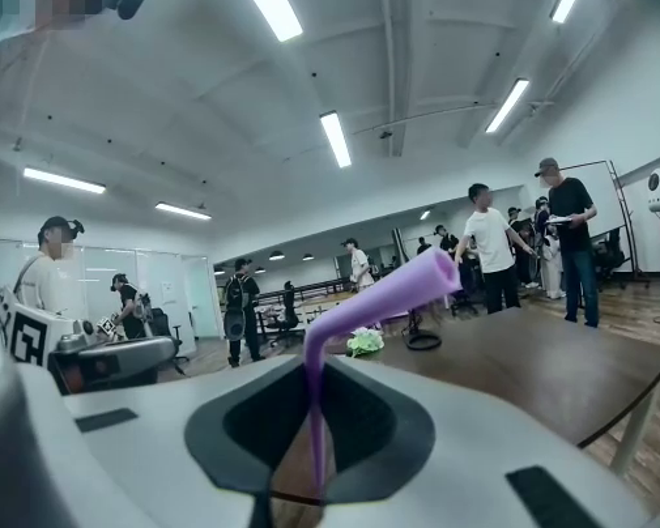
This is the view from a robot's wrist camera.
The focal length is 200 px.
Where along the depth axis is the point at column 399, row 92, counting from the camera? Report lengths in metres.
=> 2.286
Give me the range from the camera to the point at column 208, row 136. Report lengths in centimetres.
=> 258.5
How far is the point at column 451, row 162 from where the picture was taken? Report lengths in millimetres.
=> 3625
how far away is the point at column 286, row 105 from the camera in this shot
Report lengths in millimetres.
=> 2421
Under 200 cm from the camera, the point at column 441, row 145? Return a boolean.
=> false
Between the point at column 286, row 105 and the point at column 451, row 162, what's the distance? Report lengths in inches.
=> 136.6
